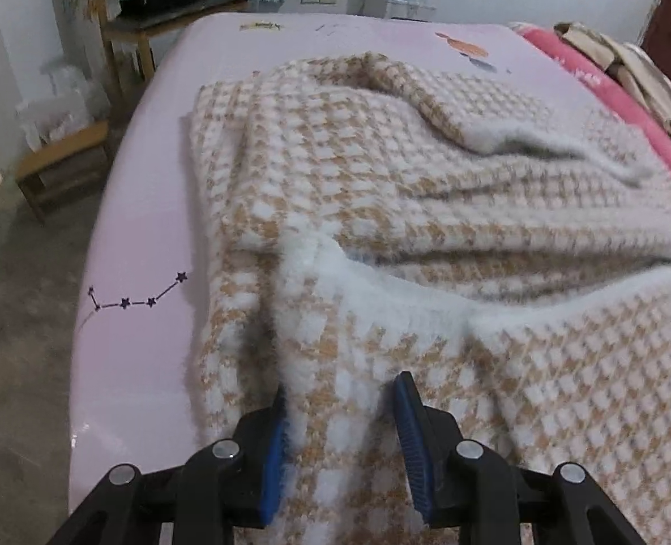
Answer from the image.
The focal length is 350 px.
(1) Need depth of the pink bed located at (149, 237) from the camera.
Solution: 15.1 centimeters or so.
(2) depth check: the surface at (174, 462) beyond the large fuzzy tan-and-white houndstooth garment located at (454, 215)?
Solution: no
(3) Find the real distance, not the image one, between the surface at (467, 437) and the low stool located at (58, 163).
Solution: Just about 98.8 centimeters.
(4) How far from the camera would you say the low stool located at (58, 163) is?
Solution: Estimated at 64.1 centimeters.
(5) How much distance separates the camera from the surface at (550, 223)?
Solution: Looks like 13.2 centimeters.
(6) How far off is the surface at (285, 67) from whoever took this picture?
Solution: The camera is 23.2 centimeters from the surface at (285, 67).
